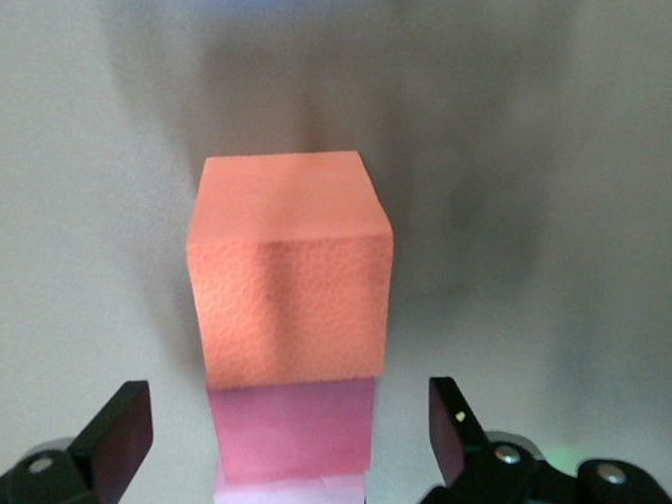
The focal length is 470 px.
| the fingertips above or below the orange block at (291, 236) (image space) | below |
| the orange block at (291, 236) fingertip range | 0.064 m |
